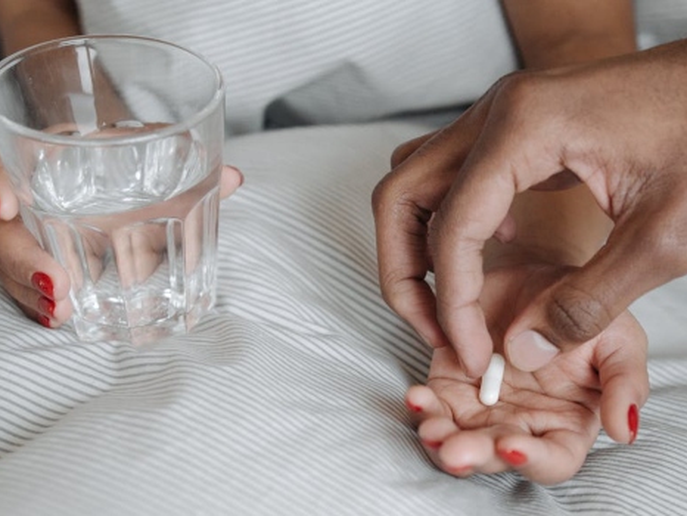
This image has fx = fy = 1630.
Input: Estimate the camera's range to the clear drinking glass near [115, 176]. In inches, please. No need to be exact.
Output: 21 in
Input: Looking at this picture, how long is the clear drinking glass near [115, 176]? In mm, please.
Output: 104 mm
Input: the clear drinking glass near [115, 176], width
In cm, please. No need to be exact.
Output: 7 cm
